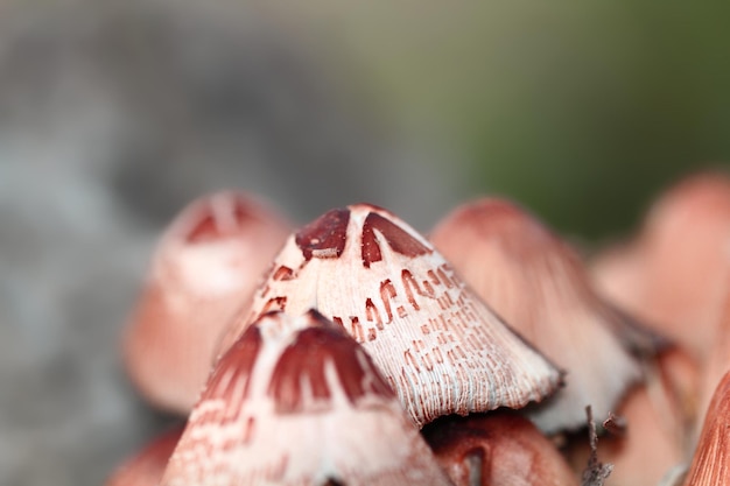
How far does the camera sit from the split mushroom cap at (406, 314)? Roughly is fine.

10 cm

